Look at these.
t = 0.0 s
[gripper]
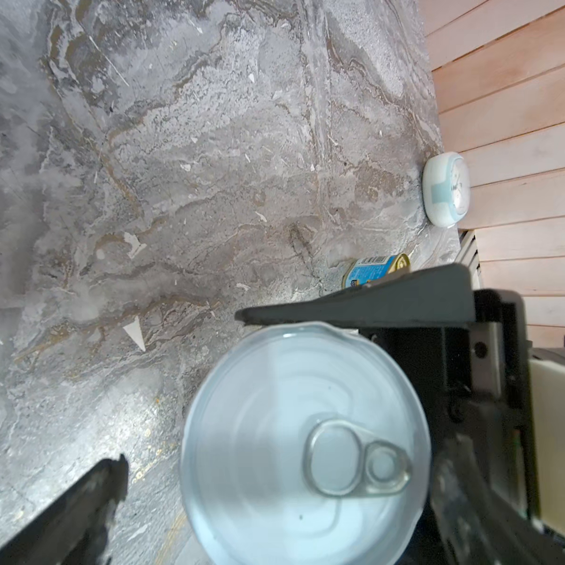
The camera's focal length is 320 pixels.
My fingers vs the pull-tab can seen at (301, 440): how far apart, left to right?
0.9 cm to the right
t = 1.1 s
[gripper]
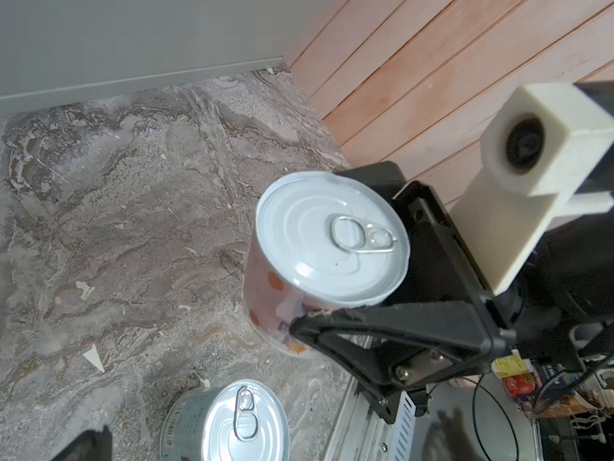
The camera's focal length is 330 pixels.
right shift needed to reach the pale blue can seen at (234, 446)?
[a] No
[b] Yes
a
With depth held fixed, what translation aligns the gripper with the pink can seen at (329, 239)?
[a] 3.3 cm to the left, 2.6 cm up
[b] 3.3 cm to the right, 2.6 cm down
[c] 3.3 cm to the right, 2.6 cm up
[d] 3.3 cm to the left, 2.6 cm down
c
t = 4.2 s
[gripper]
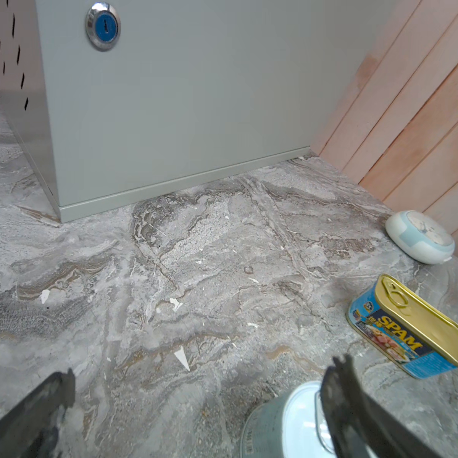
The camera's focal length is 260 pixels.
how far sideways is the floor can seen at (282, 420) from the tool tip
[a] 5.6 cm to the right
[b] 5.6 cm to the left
a
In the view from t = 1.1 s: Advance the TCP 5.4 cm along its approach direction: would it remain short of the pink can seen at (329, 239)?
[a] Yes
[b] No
a
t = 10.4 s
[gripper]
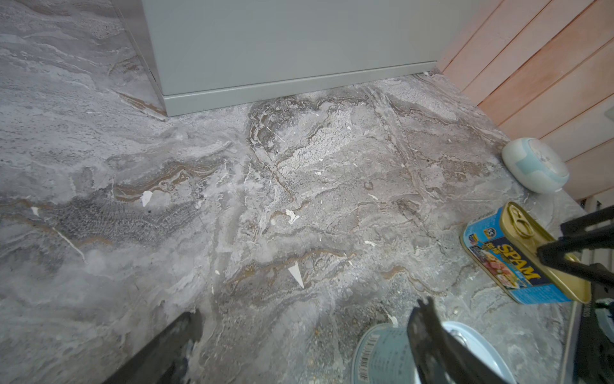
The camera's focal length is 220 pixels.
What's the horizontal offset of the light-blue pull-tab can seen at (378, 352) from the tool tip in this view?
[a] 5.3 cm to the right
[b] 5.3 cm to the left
a
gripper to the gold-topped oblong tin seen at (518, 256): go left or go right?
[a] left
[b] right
b
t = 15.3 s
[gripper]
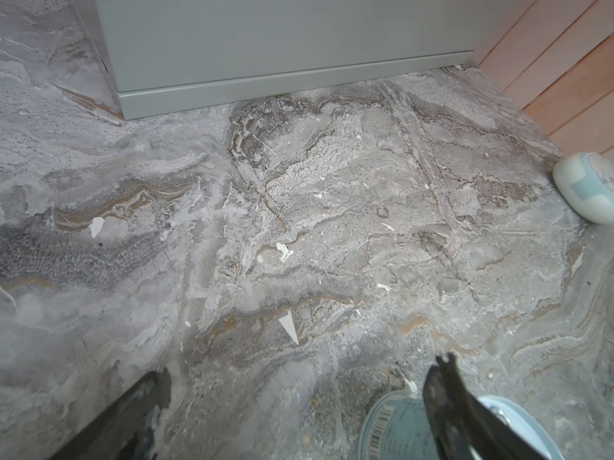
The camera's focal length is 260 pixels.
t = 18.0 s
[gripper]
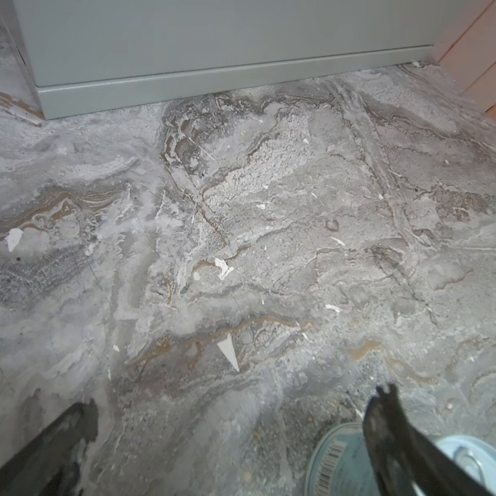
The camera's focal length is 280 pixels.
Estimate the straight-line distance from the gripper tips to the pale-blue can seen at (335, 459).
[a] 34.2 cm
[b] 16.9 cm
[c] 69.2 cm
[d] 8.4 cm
d
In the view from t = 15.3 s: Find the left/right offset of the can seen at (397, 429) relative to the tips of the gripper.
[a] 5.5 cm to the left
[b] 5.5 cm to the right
b
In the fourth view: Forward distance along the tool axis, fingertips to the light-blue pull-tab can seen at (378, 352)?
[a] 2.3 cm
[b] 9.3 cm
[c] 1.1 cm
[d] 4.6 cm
a
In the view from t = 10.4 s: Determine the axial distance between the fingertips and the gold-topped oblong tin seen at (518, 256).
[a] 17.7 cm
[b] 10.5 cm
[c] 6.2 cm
b
